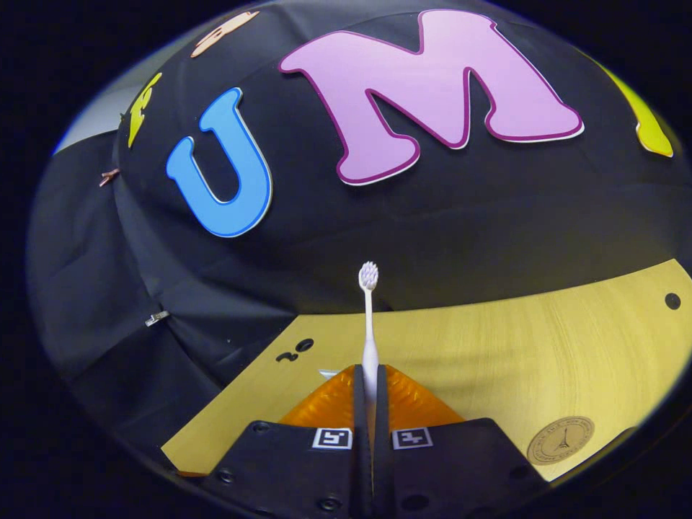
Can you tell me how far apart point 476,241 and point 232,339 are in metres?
0.811

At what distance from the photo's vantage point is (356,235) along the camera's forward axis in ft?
1.278

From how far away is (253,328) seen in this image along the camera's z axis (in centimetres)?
70.0

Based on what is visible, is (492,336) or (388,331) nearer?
(492,336)

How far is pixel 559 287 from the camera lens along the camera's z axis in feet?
0.967

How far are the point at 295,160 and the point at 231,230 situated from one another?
9.61 inches

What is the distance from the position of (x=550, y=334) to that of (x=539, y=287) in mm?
113

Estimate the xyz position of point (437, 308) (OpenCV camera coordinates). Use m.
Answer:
(0.194, 0.118, 0.461)

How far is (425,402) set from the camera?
85 millimetres

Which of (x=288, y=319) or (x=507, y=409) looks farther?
(x=288, y=319)

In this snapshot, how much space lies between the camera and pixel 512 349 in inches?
10.32

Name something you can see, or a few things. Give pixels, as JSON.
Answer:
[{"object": "toothbrush", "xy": [367, 316]}, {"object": "coaster", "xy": [561, 439]}]

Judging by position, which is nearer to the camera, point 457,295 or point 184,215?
point 457,295

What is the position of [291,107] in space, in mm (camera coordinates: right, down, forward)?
(-85, -255, 266)

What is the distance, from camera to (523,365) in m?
0.224

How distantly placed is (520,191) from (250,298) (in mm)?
720

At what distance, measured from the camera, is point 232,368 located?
752mm

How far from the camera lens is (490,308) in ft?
1.234
